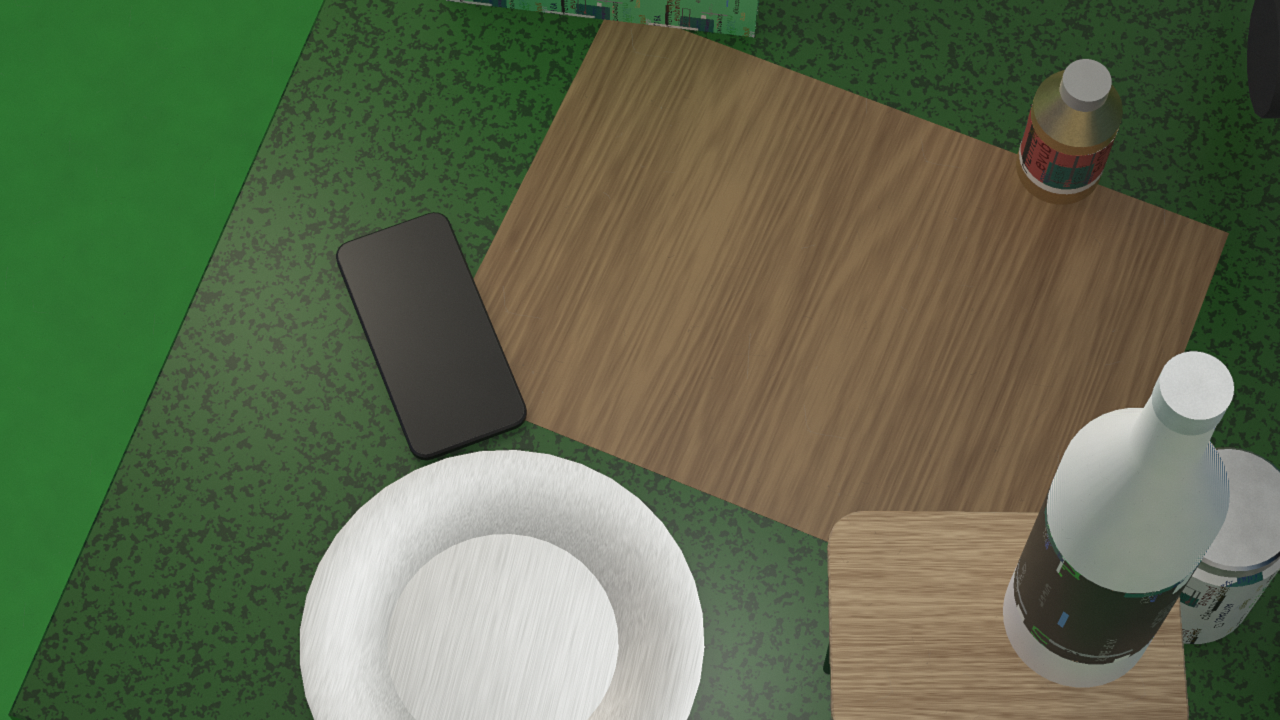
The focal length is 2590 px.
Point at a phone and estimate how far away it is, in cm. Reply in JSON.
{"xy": [431, 336], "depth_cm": 163.8}
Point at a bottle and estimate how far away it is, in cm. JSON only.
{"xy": [1122, 529], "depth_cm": 112.6}
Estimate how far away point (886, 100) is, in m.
1.718
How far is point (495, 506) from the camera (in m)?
1.592
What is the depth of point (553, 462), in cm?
159.9
